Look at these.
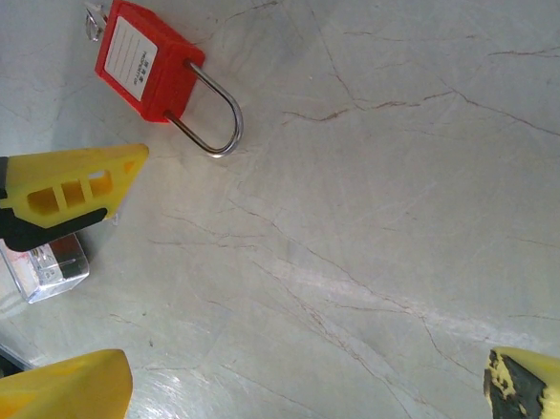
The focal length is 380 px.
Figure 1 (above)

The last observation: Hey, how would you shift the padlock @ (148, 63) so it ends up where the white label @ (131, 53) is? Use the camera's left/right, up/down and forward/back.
left by 0.010 m, up by 0.006 m, forward by 0.004 m
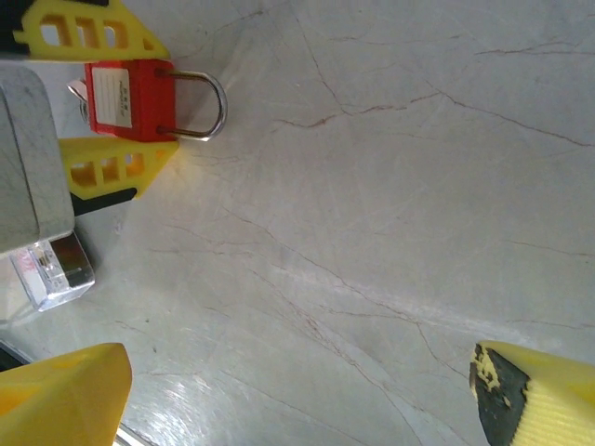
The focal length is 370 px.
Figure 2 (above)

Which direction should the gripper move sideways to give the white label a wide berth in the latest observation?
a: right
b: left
a
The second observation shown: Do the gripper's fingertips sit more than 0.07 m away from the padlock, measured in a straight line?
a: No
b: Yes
b
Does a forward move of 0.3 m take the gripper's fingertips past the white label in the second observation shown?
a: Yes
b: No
a
